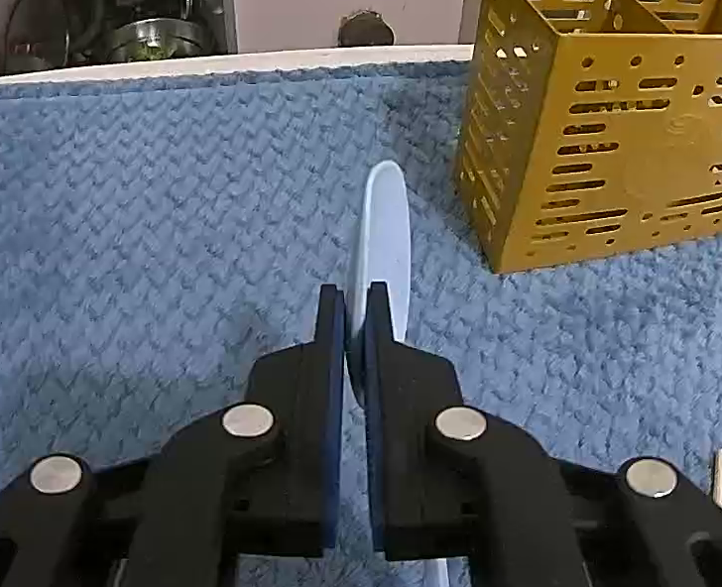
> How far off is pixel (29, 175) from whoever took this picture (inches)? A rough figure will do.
About 12 inches.
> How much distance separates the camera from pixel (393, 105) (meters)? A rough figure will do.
About 0.36 meters.
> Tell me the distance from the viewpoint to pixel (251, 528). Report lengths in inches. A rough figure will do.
About 3 inches.
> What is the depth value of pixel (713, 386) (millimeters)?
About 249 millimeters.
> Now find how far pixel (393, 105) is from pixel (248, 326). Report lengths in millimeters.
About 177 millimeters.
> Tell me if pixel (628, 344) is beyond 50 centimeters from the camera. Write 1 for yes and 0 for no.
0
